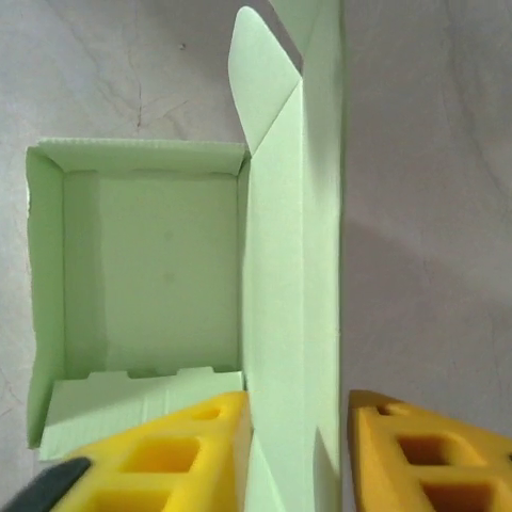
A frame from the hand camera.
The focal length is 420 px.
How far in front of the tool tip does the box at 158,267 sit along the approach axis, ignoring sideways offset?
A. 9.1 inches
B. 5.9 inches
B
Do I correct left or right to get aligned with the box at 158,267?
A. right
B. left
B
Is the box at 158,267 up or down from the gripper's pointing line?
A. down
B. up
A
